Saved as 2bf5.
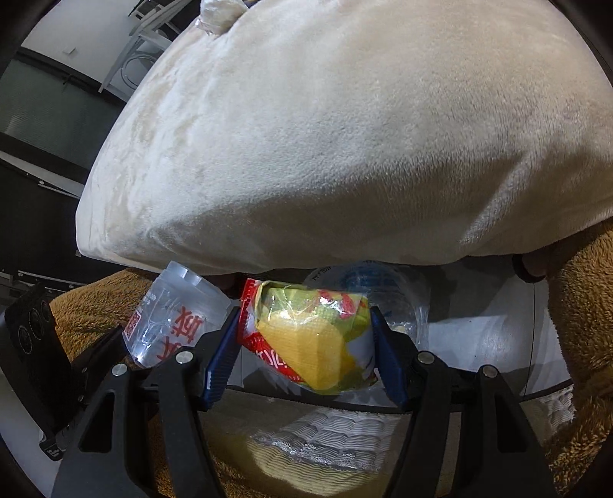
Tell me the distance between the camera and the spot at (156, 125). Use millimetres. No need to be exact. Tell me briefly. 178 millimetres or so.
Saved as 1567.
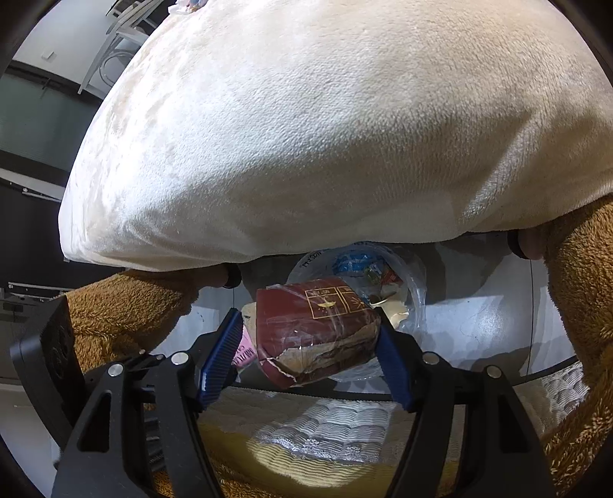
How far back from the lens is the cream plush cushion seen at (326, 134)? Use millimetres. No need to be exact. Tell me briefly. 83 millimetres, roughly.
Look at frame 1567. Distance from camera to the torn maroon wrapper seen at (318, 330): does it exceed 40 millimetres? Yes
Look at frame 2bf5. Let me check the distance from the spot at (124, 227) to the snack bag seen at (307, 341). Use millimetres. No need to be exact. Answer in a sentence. It's about 239 millimetres.
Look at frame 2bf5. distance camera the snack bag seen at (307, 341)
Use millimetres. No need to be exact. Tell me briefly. Depth: 89 millimetres.
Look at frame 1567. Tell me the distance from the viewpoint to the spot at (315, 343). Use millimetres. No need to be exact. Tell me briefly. Approximately 92 millimetres.
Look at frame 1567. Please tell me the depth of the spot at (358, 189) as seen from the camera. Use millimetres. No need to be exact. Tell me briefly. 111 millimetres.
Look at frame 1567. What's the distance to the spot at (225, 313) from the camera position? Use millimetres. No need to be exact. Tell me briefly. Maybe 679 millimetres.
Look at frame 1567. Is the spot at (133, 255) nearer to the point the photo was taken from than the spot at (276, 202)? No
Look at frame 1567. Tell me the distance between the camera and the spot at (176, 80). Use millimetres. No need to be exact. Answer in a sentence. It's roughly 108 millimetres from the lens.
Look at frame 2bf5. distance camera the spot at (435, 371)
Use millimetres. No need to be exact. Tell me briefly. Close to 64 millimetres.
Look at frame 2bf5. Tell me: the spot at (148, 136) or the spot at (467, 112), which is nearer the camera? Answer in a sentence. That would be the spot at (467, 112).
